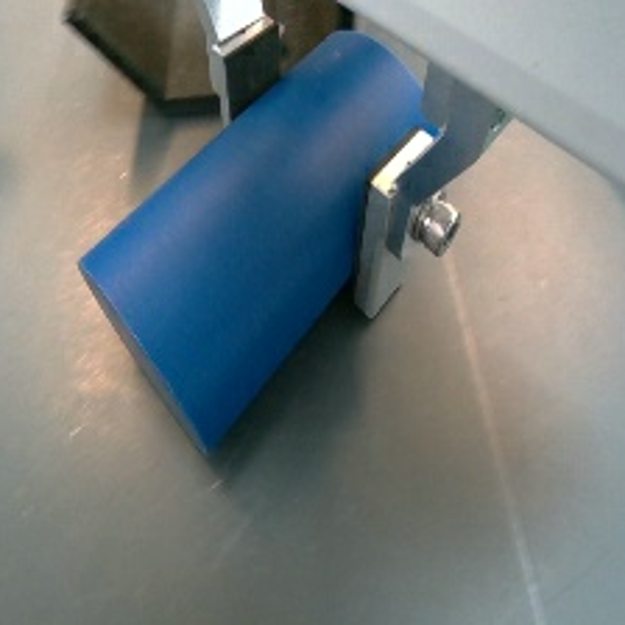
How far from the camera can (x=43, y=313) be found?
0.138 metres

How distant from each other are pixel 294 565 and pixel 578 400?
0.087 metres

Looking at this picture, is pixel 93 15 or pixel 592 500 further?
pixel 93 15

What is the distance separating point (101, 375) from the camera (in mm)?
129

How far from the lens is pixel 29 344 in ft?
0.437

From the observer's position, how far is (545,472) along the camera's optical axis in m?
0.119

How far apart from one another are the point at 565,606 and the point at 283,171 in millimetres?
109

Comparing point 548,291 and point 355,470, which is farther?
point 548,291

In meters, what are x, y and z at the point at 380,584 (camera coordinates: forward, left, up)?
(0.107, -0.016, -0.049)

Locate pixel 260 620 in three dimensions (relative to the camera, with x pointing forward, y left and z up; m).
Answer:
(0.103, 0.012, -0.055)

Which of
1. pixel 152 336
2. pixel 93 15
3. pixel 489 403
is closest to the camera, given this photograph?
pixel 152 336

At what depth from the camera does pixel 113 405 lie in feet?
0.410

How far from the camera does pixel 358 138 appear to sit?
13.8cm

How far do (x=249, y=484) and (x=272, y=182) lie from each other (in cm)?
6.3

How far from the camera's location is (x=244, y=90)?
15.0 cm

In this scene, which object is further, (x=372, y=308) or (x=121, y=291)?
(x=372, y=308)

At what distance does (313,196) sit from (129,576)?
3.56 inches

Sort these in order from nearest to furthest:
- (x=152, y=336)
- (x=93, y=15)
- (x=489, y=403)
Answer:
1. (x=152, y=336)
2. (x=489, y=403)
3. (x=93, y=15)

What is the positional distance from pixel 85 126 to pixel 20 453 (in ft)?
0.351

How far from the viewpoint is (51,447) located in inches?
4.70

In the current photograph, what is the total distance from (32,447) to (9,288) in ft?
0.157

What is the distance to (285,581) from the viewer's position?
0.106m

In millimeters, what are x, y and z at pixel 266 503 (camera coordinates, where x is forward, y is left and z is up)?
(114, 12, -38)
